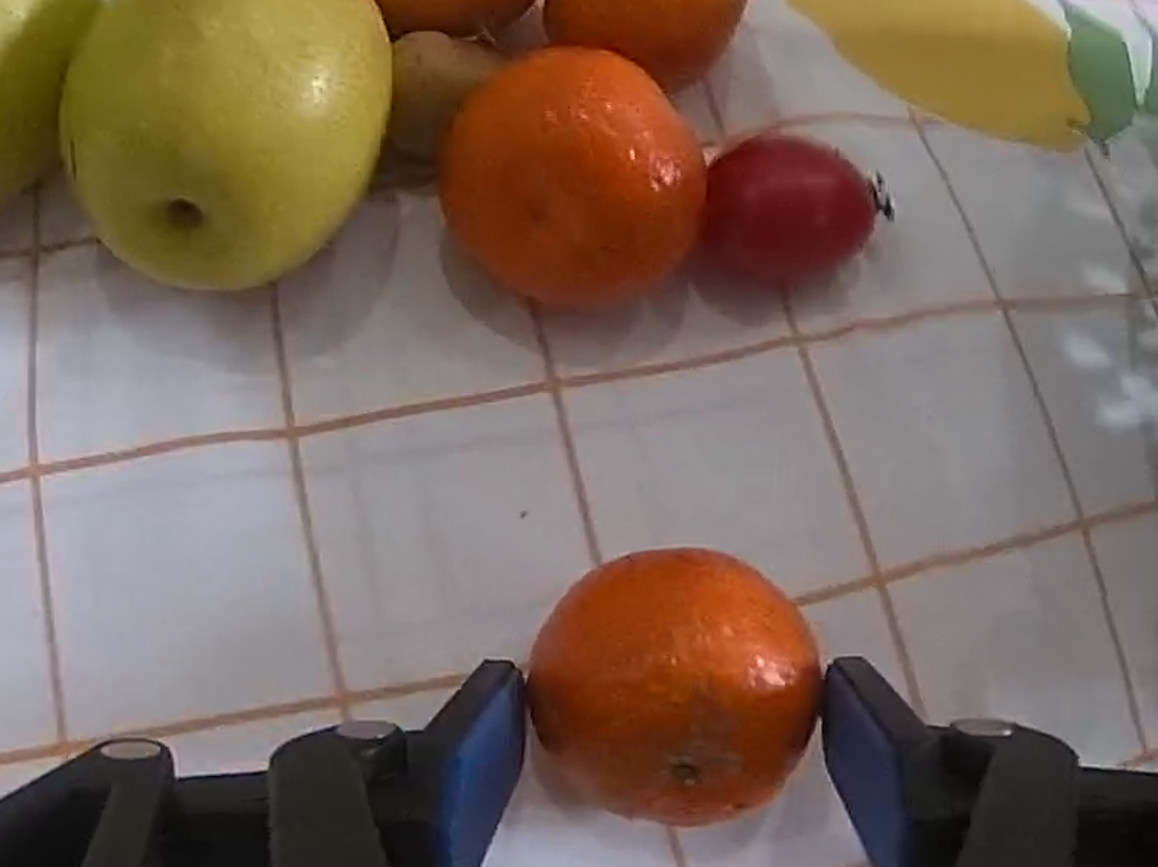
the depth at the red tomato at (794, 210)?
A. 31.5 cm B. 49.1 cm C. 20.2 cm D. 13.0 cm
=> C
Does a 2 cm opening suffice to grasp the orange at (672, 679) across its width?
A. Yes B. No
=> B
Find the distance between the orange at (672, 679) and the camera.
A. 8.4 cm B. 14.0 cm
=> B
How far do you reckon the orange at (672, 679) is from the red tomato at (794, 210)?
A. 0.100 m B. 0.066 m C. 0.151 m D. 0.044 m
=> A
